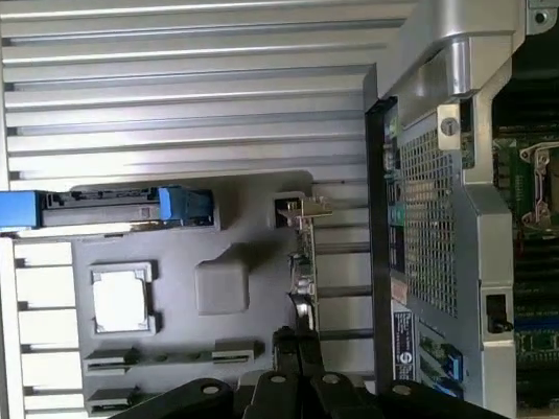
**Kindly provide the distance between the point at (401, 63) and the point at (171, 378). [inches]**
12.3

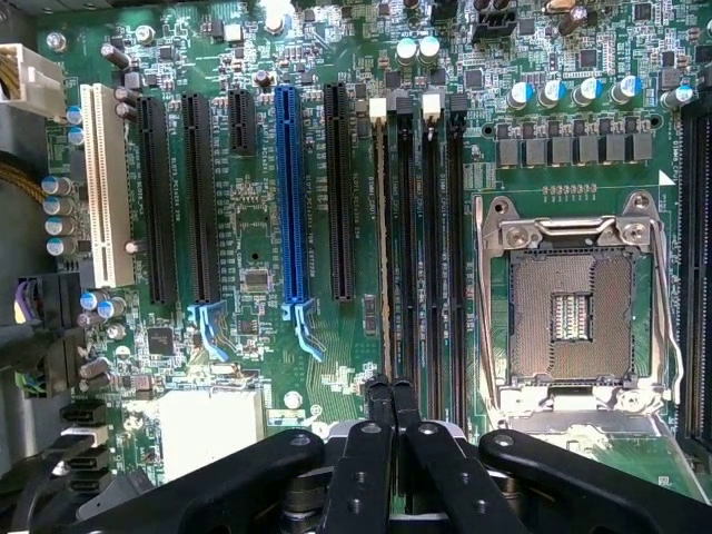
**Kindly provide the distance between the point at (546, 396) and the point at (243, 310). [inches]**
5.4

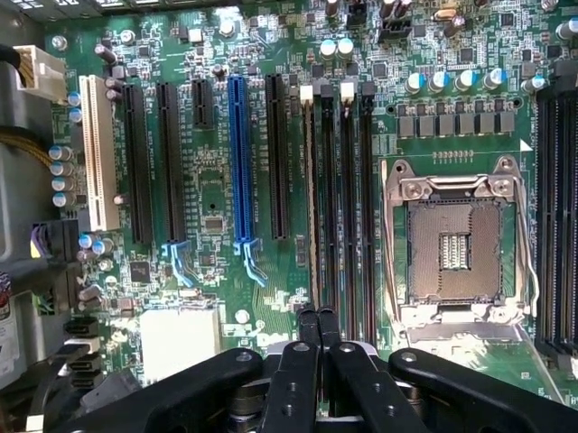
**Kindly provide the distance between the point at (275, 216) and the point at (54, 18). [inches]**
6.8

